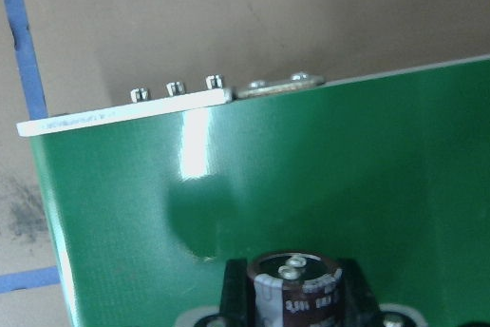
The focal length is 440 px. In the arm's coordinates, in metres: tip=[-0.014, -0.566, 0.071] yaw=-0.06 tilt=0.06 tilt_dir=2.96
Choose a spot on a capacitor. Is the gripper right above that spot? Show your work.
Capacitor: pixel (293, 297)
Going straight down, the gripper lands at: (290, 286)
Gap right in the picture ≈ 0.000 m
Gap up in the picture ≈ 0.010 m (as if seen from straight overhead; perspective puts the point's pixel below the landing spot)
Picture right, in the arm's axes = (cos(yaw), sin(yaw)) = (cos(-0.06), sin(-0.06)) = (0.998, -0.060)
Picture up, in the arm's axes = (-sin(yaw), cos(yaw)) = (0.060, 0.998)
Move = gap right × picture right + gap up × picture up = 0.000 × (0.998, -0.060) + 0.010 × (0.060, 0.998) = (0.001, 0.010) m
Target = tip + move = (-0.014, -0.566) + (0.001, 0.010) = (-0.013, -0.556) m
Distance to move = √(0.001² + 0.010²) = 0.010 m
Lined up (within 0.02 m)? 0.010 < 0.02, so yes
